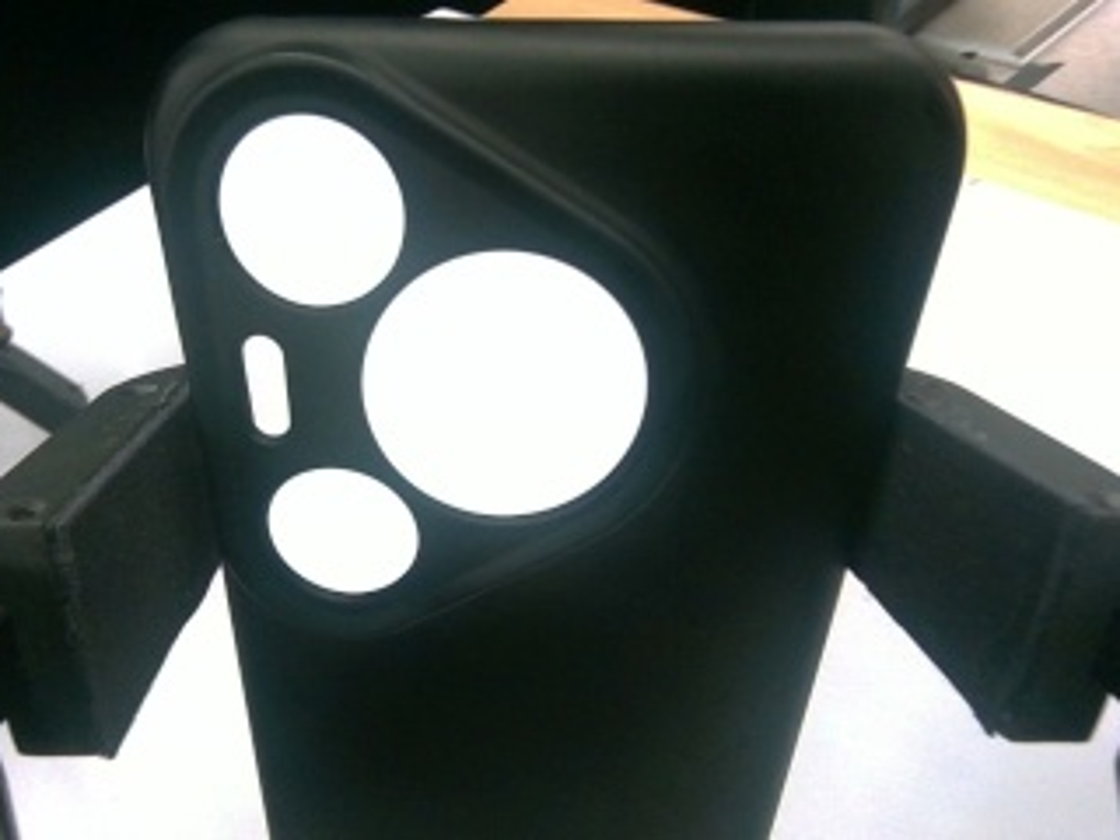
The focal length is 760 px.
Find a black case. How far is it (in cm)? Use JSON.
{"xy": [554, 691], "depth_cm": 8.9}
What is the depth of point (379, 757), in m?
0.096
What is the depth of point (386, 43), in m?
0.067
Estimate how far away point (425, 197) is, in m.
0.070
